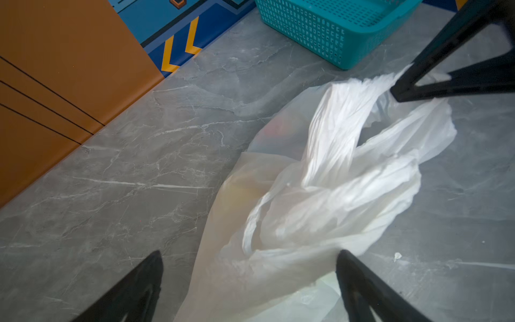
* **fingertips to the basket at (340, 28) along approach axis (mm):** 293
* **side shift to align with the basket (mm; use signs: + is left):** -147
* **wrist frame vert delta from the gripper's centerline to the basket (mm; use signs: + is up):** 132
